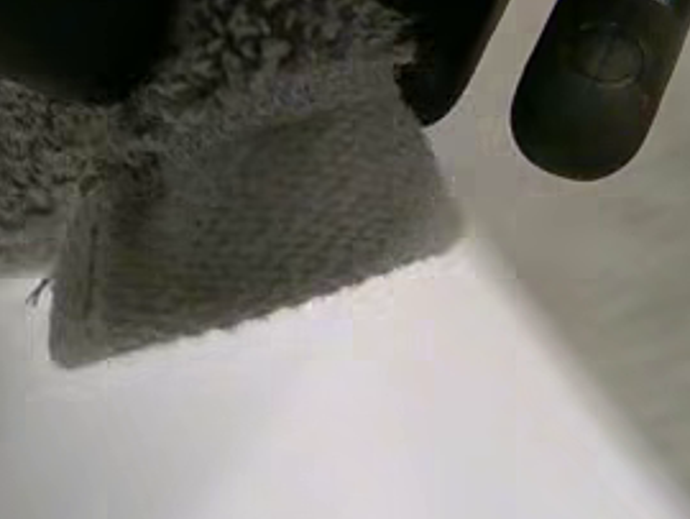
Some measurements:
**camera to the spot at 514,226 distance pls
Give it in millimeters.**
Roughly 720 mm

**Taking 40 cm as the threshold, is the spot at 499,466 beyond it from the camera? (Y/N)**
Y

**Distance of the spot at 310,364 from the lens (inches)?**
Roughly 20.4 in

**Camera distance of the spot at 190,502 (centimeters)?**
Roughly 42.2 cm

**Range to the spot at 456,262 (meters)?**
Roughly 0.672 m

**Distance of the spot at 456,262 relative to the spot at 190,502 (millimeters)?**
Roughly 301 mm

